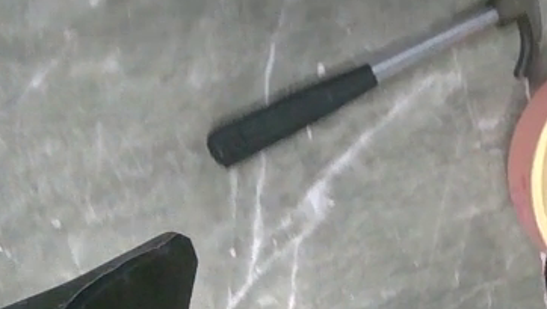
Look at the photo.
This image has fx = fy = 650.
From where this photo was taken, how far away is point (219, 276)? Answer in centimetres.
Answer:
~31.9 cm
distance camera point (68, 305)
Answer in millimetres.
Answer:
~104 mm
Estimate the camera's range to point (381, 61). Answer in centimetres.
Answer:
~29.9 cm
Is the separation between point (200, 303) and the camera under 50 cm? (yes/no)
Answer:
yes
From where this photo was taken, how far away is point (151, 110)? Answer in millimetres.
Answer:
~307 mm
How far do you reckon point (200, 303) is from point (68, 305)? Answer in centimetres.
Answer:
~22.2 cm
